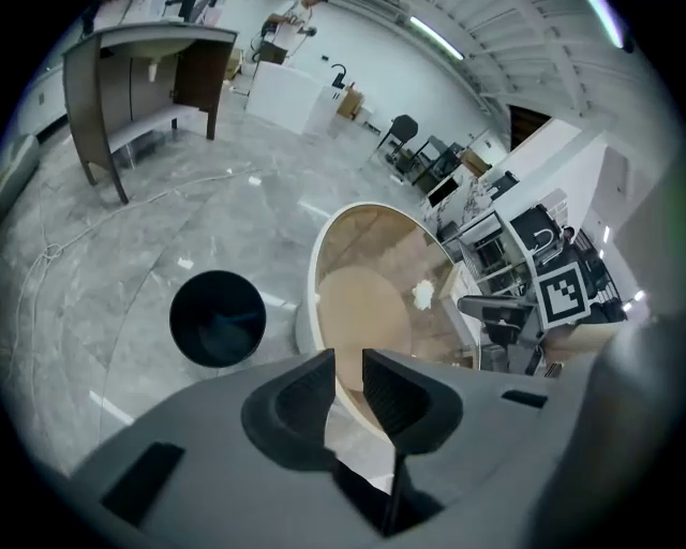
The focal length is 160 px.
- Depth of point x=478, y=247 from the viewer?
- Approx. 170 cm
- Give the 3D distance separating point x=301, y=161 and point x=299, y=130.
- Approx. 58 cm
- What's the range from the camera to point x=307, y=174?
- Approx. 105 cm
